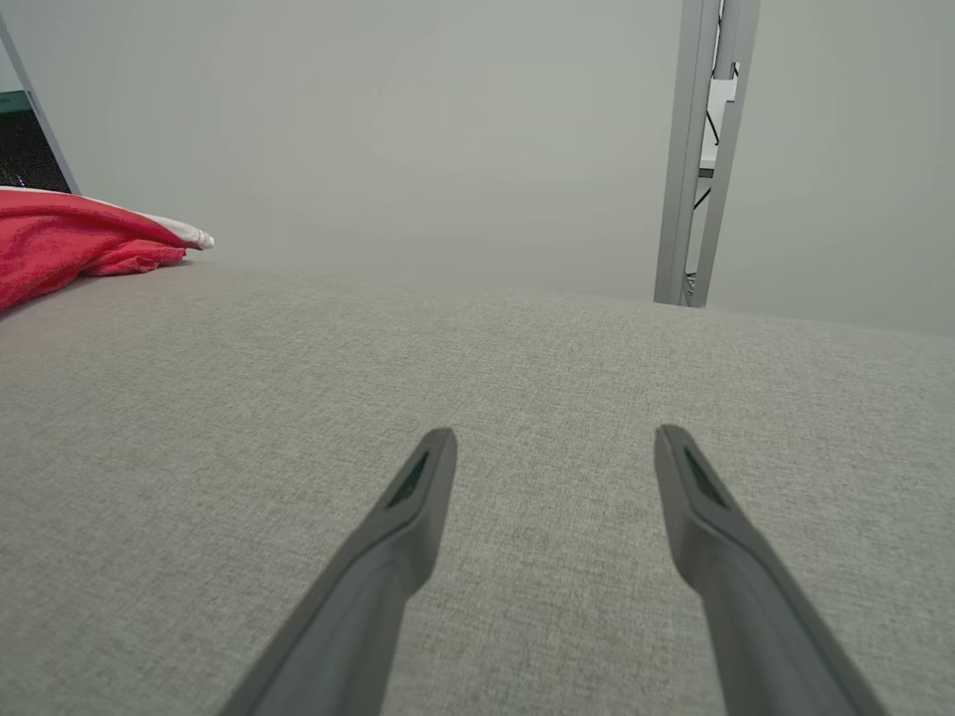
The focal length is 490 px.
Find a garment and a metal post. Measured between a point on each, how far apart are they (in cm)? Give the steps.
Garment: pixel (0, 248), depth: about 32.3 cm
Metal post: pixel (690, 149), depth: about 51.4 cm
Difference across the image: about 55.2 cm
Depth difference = 51.4 - 32.3 = 19.1 cm
Straight-line distance = sqrt(difference across the image^2 + depth difference^2) = sqrt(55.2^2 + 19.1^2) = 58.4 cm
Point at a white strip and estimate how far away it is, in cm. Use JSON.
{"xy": [186, 237], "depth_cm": 46.8}
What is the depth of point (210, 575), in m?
0.14
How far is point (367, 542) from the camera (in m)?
0.07
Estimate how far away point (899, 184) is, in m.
0.47
